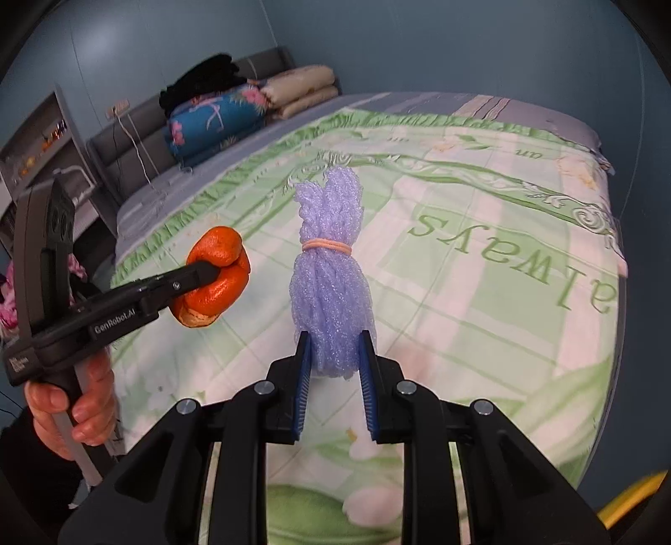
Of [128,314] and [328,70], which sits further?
[328,70]

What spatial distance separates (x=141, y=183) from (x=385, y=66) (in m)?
1.856

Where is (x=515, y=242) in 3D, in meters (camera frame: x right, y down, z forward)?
(0.250, -0.042, 0.292)

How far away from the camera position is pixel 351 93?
162.8 cm

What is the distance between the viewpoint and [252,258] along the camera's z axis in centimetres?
44.6

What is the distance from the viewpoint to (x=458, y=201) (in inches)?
14.85

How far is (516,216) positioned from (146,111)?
2.120 meters

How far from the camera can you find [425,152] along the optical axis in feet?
1.763

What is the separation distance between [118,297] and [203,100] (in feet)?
5.113

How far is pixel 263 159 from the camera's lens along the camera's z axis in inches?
33.47

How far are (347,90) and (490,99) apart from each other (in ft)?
3.758

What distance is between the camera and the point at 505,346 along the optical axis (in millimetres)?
214

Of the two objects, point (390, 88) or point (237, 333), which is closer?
point (237, 333)

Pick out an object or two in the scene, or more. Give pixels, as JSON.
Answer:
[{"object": "orange rubber band", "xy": [327, 245]}]

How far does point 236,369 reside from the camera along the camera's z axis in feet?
0.936

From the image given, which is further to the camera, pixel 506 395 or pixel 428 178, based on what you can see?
pixel 428 178

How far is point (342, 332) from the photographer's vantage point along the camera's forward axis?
0.385 ft

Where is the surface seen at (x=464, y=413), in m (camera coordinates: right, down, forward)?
(0.042, 0.046, 0.068)
